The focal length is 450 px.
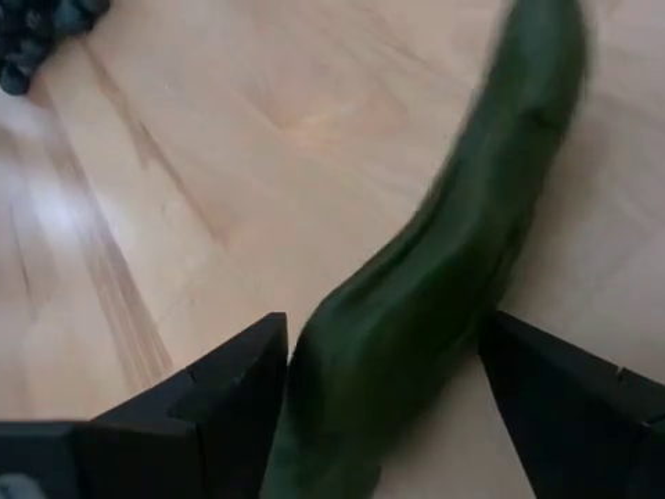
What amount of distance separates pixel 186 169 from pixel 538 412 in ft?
0.551

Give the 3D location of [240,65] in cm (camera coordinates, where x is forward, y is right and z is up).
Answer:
(19.4, -4.0, 7.9)

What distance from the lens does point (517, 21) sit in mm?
110

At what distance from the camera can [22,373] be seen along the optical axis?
239mm

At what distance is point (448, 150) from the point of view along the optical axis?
12.7 cm

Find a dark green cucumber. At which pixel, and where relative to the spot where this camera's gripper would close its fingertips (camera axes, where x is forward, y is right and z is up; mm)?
(466, 264), offset (-10, 17, 16)

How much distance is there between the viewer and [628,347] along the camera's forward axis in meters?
0.092

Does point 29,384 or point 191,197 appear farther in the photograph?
point 29,384

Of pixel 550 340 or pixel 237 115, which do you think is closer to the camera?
pixel 550 340

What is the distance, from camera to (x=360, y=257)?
13.6 cm

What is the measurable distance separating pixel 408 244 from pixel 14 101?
1.228ft

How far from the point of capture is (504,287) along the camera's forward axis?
4.22 inches

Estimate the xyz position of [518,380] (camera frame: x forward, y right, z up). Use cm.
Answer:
(8.7, 3.7, -2.6)

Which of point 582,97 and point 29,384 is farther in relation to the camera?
point 29,384

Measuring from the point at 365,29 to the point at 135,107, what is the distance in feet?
0.462

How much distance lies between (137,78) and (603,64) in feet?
0.738

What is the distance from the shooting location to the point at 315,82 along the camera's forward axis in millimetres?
165

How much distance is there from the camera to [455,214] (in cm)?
10.4
